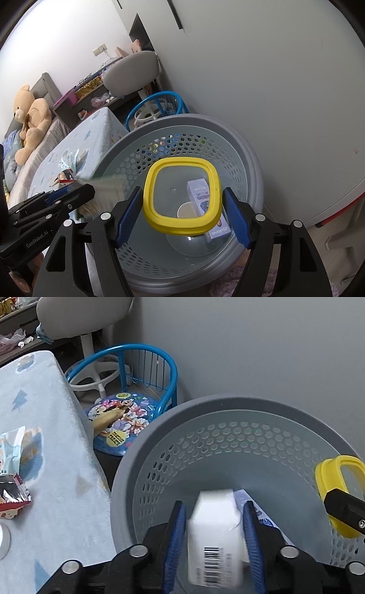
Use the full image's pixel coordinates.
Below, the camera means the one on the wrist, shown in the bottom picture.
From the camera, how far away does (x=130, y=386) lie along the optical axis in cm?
90.0

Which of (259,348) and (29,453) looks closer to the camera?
(29,453)

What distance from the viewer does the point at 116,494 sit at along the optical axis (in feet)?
0.550

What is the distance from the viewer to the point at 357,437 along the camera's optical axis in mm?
288

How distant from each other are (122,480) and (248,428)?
0.572 feet

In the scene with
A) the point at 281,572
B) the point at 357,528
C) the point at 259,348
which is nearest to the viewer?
the point at 281,572

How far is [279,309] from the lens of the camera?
31.5cm

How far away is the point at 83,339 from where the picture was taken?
824 mm

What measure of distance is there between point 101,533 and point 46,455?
0.119m

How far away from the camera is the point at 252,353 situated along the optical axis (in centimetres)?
41.5

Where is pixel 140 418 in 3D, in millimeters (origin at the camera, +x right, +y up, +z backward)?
(-124, 78, -649)

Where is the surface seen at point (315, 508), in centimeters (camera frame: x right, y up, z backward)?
(17.9, -8.5, -25.9)

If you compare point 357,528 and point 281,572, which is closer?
point 281,572

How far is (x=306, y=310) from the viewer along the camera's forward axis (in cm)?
27.5

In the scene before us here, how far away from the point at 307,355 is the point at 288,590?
0.370 m

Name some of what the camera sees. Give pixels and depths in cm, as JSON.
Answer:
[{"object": "grey perforated basket", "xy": [124, 486], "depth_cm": 17.1}, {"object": "blue-patterned table", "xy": [58, 435], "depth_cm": 24.4}, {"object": "grey swivel chair", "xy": [88, 302], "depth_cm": 57.9}, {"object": "barcode", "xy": [213, 564], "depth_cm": 10.9}, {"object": "grey cabinet wall", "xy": [323, 335], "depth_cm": 27.3}]

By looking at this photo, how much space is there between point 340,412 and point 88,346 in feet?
3.112

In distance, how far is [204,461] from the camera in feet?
0.980
